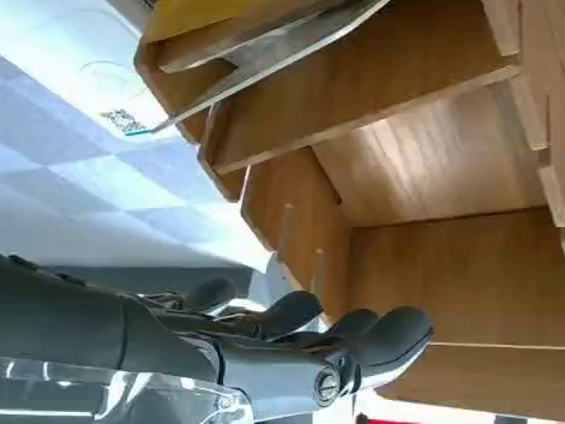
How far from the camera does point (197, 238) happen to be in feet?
8.531

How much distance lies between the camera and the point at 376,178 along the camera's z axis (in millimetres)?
212

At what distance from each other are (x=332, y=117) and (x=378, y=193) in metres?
0.080

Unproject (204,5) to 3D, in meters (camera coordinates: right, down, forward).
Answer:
(-0.023, -0.060, 0.150)

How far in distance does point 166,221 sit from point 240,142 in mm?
2332

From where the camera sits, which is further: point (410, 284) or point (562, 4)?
point (410, 284)

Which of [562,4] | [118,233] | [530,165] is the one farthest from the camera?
[118,233]

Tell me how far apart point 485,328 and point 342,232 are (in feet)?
0.244

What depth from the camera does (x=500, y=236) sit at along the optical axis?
0.195m

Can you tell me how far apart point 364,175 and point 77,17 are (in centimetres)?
13.2

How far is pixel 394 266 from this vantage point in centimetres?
21.7

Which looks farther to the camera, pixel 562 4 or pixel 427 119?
pixel 427 119

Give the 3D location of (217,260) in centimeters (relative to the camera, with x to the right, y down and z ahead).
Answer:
(-34.8, 25.8, 282.7)

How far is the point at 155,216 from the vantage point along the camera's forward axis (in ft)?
7.935

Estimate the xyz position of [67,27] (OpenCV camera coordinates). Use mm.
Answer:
(-88, -76, 211)

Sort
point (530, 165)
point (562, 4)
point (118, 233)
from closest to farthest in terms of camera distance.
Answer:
point (562, 4) → point (530, 165) → point (118, 233)

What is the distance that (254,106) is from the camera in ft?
0.570

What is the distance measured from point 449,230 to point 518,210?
1.08 inches

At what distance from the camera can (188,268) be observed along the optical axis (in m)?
3.048

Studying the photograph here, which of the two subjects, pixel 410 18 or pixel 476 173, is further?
pixel 476 173

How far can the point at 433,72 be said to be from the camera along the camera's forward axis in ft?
0.413

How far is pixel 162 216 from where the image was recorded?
2.407 m

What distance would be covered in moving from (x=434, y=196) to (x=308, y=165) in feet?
0.172
